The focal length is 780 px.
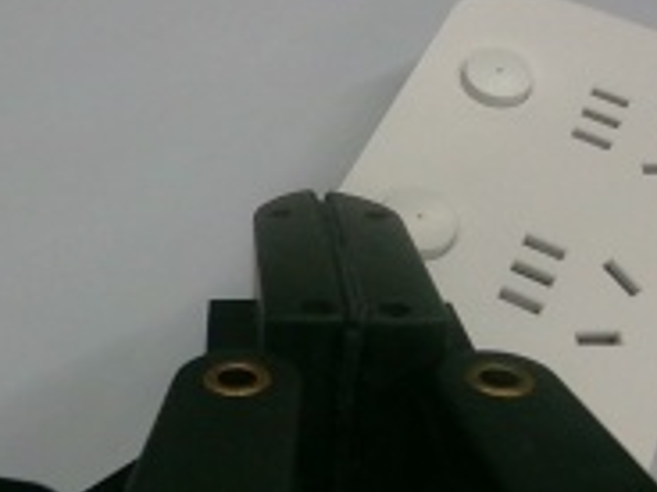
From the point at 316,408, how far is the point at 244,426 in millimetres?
17

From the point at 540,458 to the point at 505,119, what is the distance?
0.105 m

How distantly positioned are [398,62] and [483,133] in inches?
2.62

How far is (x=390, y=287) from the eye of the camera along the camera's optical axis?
0.301ft

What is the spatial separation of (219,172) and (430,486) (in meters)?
0.126

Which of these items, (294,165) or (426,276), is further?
(294,165)

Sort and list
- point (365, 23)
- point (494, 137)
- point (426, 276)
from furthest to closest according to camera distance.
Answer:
point (365, 23) → point (494, 137) → point (426, 276)

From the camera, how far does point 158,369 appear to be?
163 millimetres

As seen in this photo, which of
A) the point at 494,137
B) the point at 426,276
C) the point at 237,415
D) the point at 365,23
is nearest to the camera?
the point at 237,415

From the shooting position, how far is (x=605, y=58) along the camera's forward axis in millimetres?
173

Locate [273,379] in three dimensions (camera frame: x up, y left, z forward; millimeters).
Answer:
(-13, 6, 77)

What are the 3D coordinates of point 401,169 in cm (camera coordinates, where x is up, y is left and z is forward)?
(1.5, -1.4, 15.3)

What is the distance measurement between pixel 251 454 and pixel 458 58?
0.409ft

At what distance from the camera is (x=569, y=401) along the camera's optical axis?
7.7cm

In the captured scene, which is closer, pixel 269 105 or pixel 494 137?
pixel 494 137

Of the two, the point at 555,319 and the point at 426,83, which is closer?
the point at 555,319

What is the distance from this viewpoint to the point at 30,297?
6.72 inches

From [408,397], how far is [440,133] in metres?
0.085

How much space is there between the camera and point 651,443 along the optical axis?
126mm

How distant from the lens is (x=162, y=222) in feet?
0.605

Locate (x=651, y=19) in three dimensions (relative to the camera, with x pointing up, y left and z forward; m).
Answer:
(0.065, -0.092, 0.234)

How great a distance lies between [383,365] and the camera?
0.278ft

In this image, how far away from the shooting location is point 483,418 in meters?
0.073
